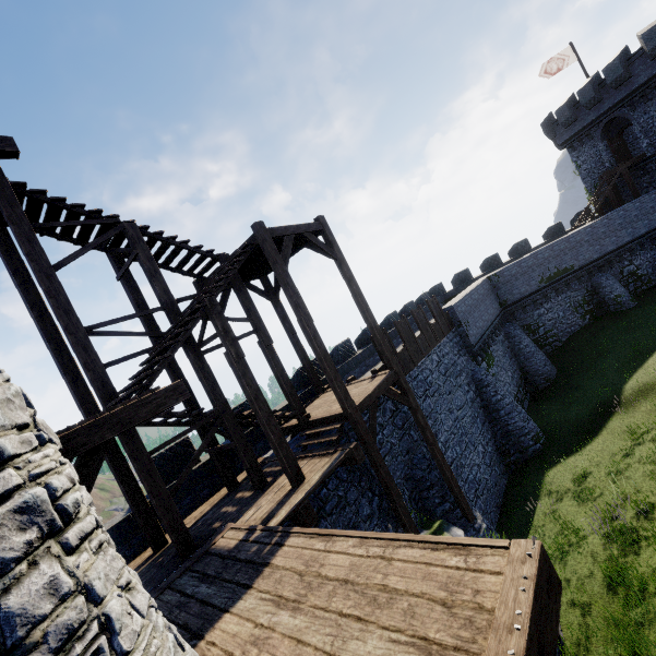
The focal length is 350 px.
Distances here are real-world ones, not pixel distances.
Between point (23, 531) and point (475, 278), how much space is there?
1226 inches

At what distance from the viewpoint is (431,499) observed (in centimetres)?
1248

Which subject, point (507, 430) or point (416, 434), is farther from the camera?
point (507, 430)

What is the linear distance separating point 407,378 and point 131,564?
1089 cm

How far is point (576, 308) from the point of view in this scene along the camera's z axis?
87.0 feet

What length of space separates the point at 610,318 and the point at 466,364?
14.5 metres

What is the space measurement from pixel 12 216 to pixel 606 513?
60.4 feet

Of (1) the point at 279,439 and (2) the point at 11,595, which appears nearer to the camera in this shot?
(2) the point at 11,595

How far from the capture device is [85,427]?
4.89m

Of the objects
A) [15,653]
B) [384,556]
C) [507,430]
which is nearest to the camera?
[15,653]

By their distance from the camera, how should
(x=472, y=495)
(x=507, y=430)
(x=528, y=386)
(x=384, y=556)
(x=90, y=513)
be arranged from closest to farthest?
(x=90, y=513) → (x=384, y=556) → (x=472, y=495) → (x=507, y=430) → (x=528, y=386)

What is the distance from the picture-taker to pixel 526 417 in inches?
735

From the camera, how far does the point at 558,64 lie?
1165 inches

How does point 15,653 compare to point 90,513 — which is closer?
point 15,653

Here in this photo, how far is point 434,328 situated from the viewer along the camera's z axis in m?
18.0

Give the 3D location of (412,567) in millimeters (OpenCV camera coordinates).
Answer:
(1035, 2938, 4289)

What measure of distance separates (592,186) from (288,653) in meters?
41.9

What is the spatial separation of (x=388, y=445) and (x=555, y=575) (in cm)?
890

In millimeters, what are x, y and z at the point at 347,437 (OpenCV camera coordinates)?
(638, 3510, 11219)

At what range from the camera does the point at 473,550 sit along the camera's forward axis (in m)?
4.07

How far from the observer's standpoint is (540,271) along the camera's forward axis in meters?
25.8

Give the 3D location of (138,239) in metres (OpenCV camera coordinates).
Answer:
(-5.15, -2.40, 9.53)

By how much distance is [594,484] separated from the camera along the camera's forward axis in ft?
45.2
